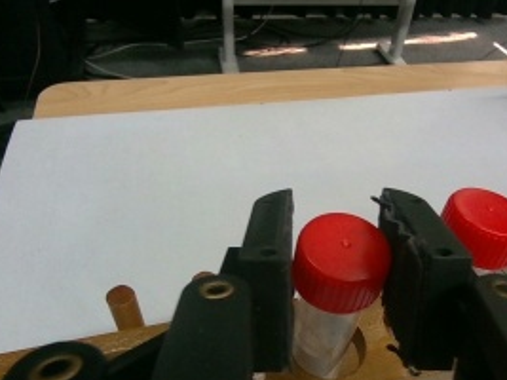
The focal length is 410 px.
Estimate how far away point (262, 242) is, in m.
0.078
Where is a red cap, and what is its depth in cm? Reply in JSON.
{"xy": [340, 263], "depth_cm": 8.7}
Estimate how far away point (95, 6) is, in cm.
168.8
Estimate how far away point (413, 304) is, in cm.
7.6
